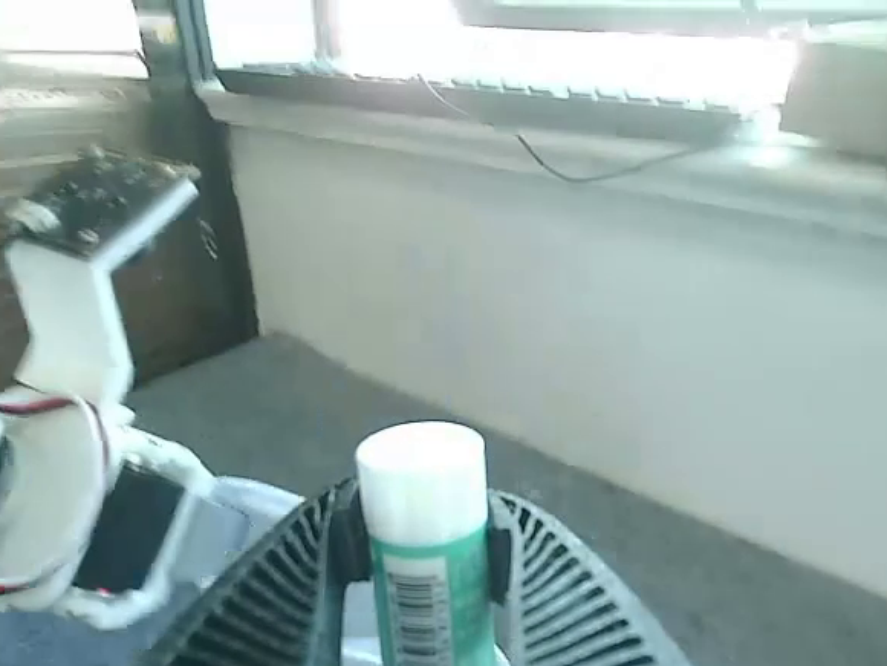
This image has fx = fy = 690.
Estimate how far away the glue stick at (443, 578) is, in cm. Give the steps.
True size ≈ 1.9 cm
Edge pixels: (374, 583), (487, 576)
Size in pixels = sqrt((487 - 374)^2 + (583 - 576)^2) = 113 px
Distance = focal length * true size / size in pixels = 690 * 1.9 / 113 = 11.6 cm
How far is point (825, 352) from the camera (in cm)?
42.6
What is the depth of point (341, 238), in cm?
65.1
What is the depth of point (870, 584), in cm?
46.8
